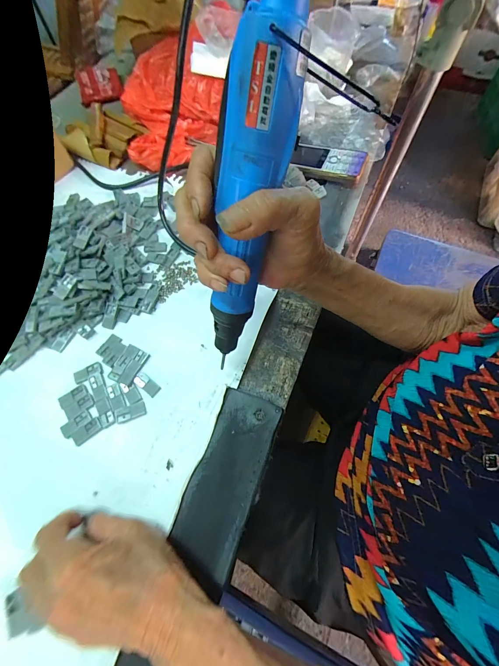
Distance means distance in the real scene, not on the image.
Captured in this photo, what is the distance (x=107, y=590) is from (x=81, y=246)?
1.079 feet

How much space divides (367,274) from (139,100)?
50.5cm

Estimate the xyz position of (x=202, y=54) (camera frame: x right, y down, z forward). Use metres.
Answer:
(-0.075, -0.442, 0.454)

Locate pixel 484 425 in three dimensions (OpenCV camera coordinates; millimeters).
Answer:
(172, 68, 210)

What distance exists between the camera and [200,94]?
1.562ft

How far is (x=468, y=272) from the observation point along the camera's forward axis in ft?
3.24

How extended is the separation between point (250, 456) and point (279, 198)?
0.20m

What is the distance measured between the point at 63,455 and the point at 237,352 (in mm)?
187

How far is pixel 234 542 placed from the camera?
0.22 metres

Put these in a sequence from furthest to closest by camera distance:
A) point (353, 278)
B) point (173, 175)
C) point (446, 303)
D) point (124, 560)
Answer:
point (173, 175) → point (446, 303) → point (353, 278) → point (124, 560)

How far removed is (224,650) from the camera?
16.3 cm

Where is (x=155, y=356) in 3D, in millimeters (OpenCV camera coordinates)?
(-101, 25, 306)

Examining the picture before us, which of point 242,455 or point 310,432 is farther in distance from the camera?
point 310,432

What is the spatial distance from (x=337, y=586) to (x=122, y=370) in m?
0.30

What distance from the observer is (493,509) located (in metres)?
0.18

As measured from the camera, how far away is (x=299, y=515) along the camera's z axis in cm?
28.7

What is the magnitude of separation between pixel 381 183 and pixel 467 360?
0.71 m

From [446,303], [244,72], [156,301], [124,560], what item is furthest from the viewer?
[156,301]

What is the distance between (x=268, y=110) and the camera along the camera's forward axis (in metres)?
0.14

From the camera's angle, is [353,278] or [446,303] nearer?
[353,278]

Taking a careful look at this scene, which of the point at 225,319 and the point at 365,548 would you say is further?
the point at 365,548

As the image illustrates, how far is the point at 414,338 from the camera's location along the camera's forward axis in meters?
0.29

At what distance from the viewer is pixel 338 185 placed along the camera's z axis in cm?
40.8
